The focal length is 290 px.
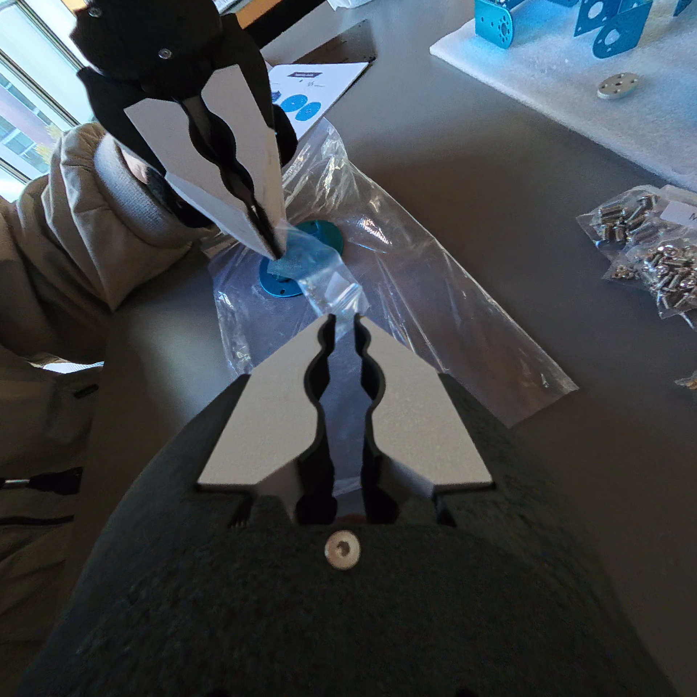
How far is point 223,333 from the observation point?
244 millimetres

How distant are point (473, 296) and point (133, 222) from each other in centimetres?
30.0

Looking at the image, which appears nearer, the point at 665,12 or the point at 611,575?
the point at 611,575

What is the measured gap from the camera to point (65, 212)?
0.275 metres

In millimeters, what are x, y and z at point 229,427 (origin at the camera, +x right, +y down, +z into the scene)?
(-31, 21, 77)

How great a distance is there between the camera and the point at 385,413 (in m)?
0.081

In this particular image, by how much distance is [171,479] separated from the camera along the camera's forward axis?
64 millimetres

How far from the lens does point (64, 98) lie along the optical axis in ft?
9.381

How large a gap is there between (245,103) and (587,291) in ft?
0.660

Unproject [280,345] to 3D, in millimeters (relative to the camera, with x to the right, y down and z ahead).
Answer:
(-50, -2, 215)

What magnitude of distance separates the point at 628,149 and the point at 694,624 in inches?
8.88

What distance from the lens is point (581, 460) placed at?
0.122 m

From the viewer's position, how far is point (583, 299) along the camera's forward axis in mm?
149

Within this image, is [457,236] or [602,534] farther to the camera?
[457,236]

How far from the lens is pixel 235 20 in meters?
0.159

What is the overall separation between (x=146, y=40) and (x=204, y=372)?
196 millimetres

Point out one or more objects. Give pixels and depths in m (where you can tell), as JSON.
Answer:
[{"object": "white foam sheet", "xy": [565, 113], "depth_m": 0.200}, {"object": "small clear zip bag", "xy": [328, 286]}, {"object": "large clear plastic bag", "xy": [415, 282]}, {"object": "printed paper sheet", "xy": [320, 86], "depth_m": 0.373}, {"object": "blue metal disc", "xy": [277, 288], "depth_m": 0.242}, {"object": "silver disc", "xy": [617, 86], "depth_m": 0.187}]

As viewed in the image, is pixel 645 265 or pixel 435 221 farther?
pixel 435 221
